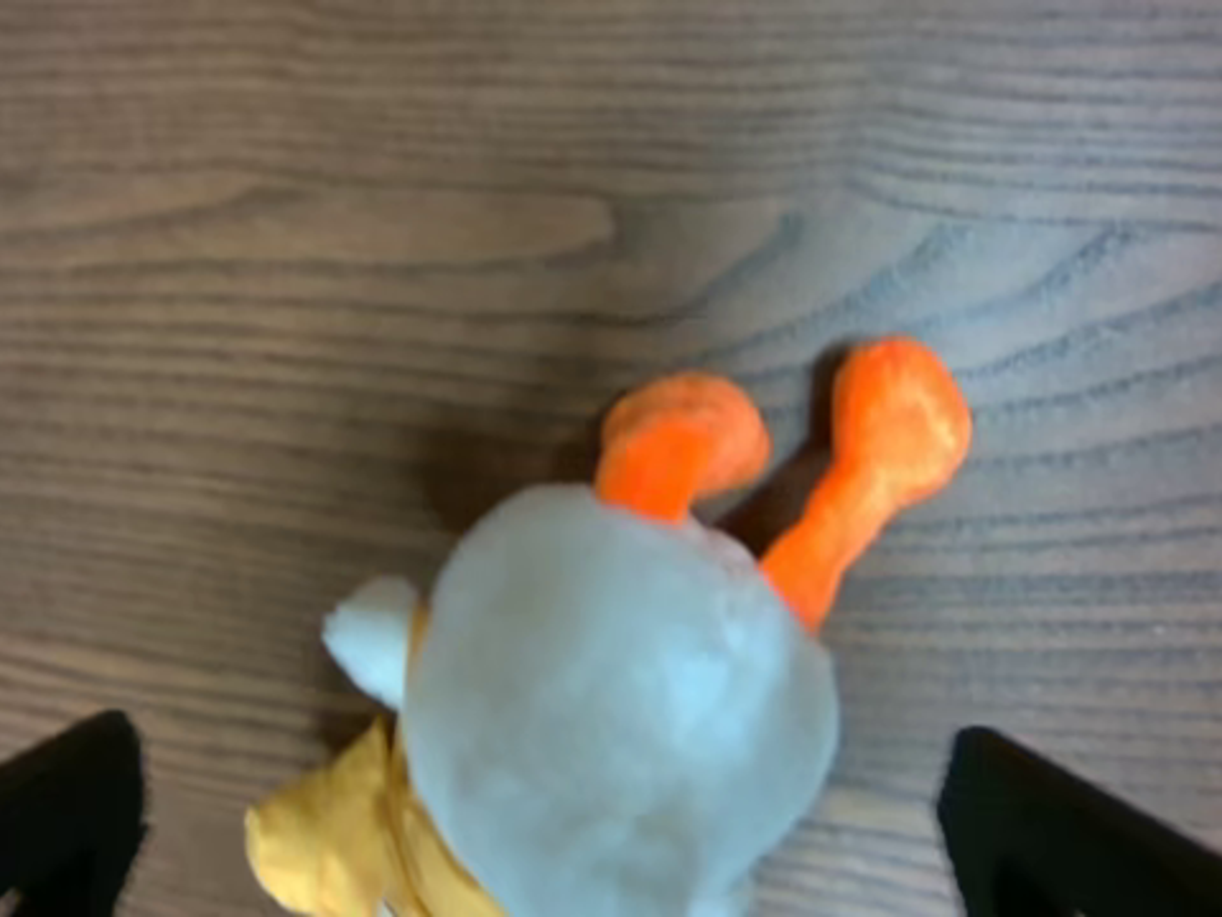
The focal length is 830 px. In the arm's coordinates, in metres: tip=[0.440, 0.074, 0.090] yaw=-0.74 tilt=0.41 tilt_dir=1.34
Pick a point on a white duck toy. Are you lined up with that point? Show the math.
White duck toy: pixel (591, 775)
Spot straight below the gripper: (581, 670)
Offset right in the picture ≈ 0.001 m
Offset up in the picture ≈ -0.015 m
Picture right, in the arm's axes = (cos(yaw), sin(yaw)) = (cos(-0.74), sin(-0.74)) = (0.738, -0.674)
Picture up, in the arm's axes = (-sin(yaw), cos(yaw)) = (0.674, 0.738)
Move = offset right × picture right + offset up × picture up = 0.001 × (0.738, -0.674) + (-0.015) × (0.674, 0.738) = (-0.009, -0.012) m
Target = tip + move = (0.440, 0.074) + (-0.009, -0.012) = (0.431, 0.062) m
Length of the move = √((-0.009)² + (-0.012)²) = 0.015 m
Lined up (within 0.02 m)? 0.015 < 0.02, so yes
